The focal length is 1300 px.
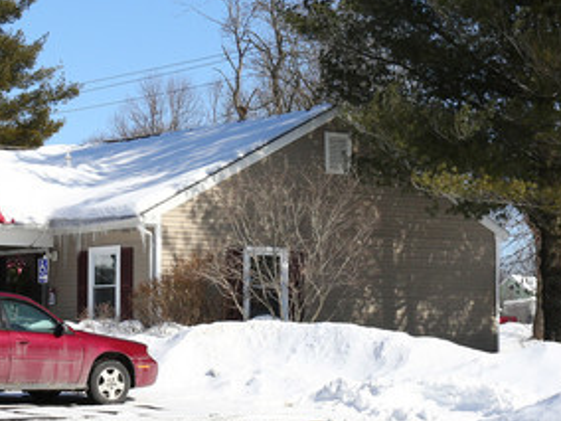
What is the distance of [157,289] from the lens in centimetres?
2669

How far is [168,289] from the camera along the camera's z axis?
2666 cm

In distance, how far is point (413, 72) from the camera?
91.8ft

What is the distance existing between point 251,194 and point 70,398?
12.3m

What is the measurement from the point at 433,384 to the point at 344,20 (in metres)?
12.3

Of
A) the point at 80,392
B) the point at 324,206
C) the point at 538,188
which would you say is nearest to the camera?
the point at 80,392

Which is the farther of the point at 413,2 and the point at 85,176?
the point at 85,176

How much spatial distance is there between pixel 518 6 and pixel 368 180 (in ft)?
18.4

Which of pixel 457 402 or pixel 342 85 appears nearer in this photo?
pixel 457 402

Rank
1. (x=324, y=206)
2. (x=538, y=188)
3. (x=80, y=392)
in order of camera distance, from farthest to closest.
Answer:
(x=324, y=206), (x=538, y=188), (x=80, y=392)

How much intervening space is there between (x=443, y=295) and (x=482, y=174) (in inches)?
368

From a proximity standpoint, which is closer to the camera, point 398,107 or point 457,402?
point 457,402

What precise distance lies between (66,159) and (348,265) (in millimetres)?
10633

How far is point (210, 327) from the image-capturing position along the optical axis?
21896 millimetres

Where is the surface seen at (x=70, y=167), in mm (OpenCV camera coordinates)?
(-5839, -1212, 35766)

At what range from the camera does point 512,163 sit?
25.3 meters

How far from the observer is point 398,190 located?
32.3m

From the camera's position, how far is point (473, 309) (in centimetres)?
3378

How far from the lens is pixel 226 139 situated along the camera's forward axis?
108 feet

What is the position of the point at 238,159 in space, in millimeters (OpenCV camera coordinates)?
(-971, -1171, 29669)

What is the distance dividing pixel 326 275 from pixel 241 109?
23.1m

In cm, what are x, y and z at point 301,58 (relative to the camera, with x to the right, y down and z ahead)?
(77, -581, 4993)

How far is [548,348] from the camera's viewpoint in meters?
19.2
